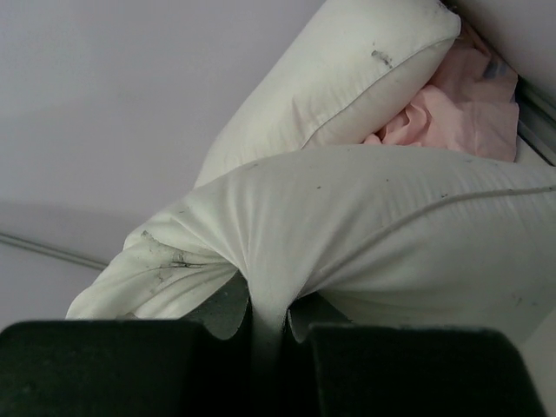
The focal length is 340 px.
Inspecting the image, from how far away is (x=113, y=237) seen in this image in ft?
3.709

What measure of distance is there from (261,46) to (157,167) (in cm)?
42.8

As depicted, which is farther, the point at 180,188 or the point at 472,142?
the point at 180,188

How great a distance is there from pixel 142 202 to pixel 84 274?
15.10 inches

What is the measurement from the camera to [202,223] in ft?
0.413

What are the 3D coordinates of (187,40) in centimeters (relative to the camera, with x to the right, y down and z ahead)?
(-18.8, -35.5, 70.1)

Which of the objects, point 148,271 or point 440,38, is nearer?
point 148,271

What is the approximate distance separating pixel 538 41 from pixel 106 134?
2.795 feet

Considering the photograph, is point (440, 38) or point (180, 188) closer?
point (440, 38)

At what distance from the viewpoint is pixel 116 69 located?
72.5 centimetres

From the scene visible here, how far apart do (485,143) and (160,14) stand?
622 millimetres

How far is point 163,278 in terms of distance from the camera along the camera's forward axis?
0.131 m

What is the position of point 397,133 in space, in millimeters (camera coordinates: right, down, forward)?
(176, -115, 500)

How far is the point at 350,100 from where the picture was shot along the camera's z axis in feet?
1.557

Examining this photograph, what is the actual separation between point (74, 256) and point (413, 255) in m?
1.293

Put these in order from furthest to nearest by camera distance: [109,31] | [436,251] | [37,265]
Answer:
1. [37,265]
2. [109,31]
3. [436,251]

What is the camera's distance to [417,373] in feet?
0.111

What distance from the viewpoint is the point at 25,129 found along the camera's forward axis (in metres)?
0.803

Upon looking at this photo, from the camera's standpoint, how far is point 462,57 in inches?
19.33

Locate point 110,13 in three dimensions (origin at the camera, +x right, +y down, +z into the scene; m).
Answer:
(-0.322, -0.381, 0.647)

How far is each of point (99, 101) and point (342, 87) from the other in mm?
593

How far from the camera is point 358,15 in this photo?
0.444 meters

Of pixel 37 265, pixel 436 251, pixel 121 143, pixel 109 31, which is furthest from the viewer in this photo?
pixel 37 265
